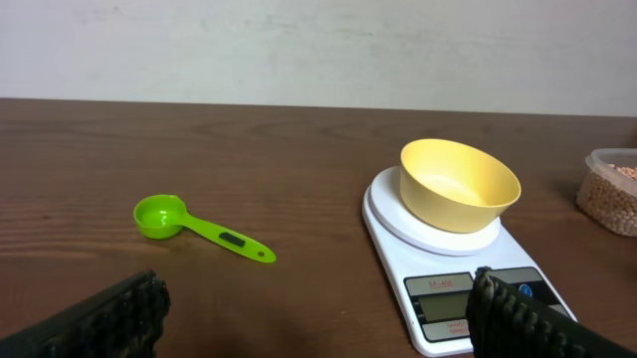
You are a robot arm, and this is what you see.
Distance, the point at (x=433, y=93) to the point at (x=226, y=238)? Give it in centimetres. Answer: 52.1 centimetres
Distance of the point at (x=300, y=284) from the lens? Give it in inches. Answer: 11.4 inches
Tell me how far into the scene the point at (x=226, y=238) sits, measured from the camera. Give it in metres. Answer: 0.310 metres
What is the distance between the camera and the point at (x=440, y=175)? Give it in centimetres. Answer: 37.2 centimetres
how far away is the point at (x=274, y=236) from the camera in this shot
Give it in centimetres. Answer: 33.3 centimetres
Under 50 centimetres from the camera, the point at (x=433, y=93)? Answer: No
